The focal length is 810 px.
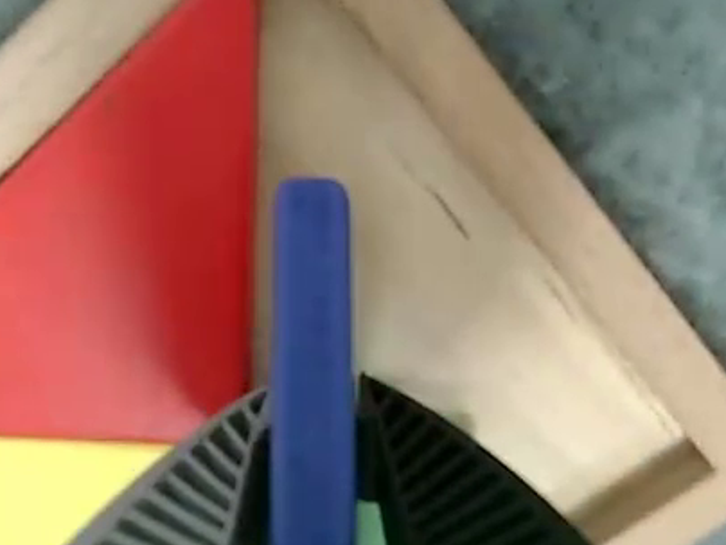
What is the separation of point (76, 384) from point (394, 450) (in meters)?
0.048

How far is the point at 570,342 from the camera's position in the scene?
0.126 metres

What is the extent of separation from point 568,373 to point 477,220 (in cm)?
3.0

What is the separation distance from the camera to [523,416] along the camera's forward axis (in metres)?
0.131

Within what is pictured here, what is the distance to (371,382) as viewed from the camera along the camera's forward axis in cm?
12.0

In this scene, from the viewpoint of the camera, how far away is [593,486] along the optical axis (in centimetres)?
13.5

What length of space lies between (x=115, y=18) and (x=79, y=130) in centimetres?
1.5

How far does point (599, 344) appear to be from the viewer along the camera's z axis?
126 millimetres

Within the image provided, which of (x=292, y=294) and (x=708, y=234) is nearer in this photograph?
(x=292, y=294)

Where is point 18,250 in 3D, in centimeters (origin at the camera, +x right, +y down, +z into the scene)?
(-4.7, -0.3, 11.3)

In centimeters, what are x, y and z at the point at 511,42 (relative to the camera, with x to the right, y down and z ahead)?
(2.0, -3.1, 11.2)

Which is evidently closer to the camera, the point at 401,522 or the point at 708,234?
the point at 401,522

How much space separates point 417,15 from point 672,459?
0.082m

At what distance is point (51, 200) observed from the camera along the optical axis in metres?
0.110

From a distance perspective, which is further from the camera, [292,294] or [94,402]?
[94,402]

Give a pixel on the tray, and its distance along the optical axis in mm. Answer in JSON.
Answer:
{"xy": [538, 211], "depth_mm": 111}

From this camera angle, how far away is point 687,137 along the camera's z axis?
4.55 inches

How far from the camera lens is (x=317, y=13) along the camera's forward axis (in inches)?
4.31
